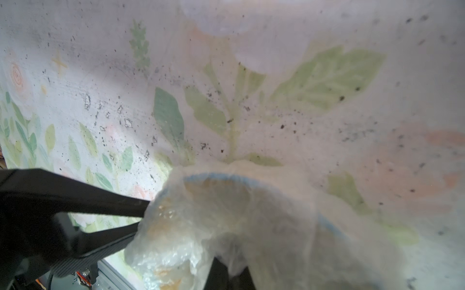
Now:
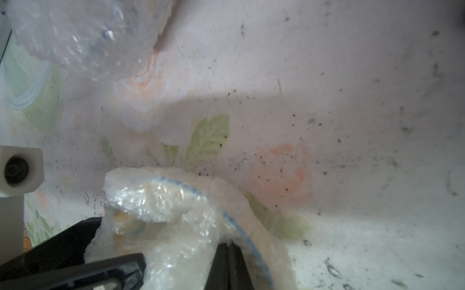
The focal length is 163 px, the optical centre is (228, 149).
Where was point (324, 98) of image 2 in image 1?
out of view
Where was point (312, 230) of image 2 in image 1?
[417, 245]
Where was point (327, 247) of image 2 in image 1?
[424, 267]
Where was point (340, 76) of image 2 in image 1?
out of view
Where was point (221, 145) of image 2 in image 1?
[342, 98]
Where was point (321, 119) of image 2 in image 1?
out of view
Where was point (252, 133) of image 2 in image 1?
[409, 99]
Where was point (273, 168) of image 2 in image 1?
[411, 157]
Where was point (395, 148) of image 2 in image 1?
out of view
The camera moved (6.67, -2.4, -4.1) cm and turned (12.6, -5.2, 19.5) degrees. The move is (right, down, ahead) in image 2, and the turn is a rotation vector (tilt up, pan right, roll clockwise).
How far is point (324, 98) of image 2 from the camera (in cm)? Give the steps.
Same point in image 1: out of view, so can't triangulate
Depth ~ 9.5 cm
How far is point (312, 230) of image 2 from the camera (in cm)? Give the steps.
Same point in image 1: (417, 245)
Lens distortion: small, but non-square pixels can throw off triangulation
Depth ~ 11.1 cm
